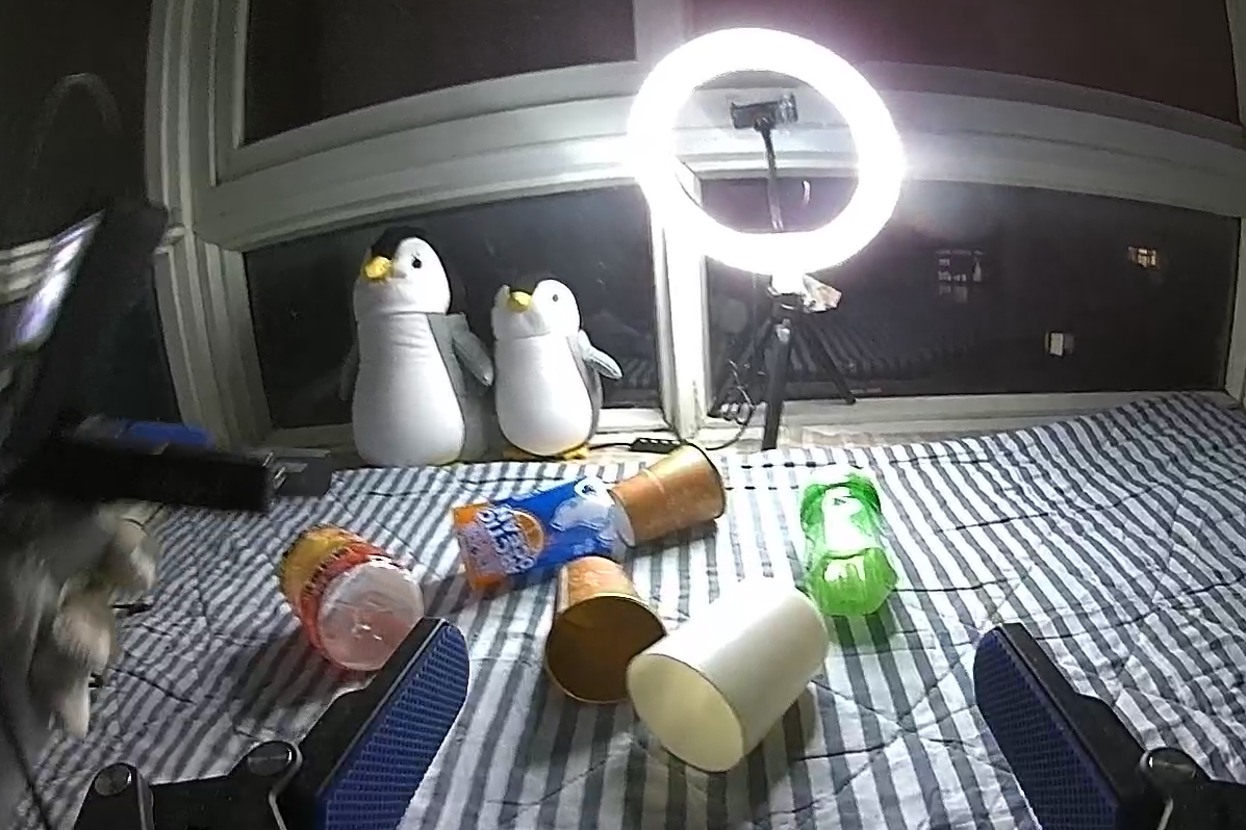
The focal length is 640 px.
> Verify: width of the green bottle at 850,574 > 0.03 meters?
Yes
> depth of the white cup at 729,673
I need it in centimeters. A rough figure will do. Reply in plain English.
Along the camera's viewing axis, the white cup at 729,673 is 30 centimeters out.
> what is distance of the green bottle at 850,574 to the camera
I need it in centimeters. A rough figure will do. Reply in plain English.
The green bottle at 850,574 sits 42 centimeters from the camera.
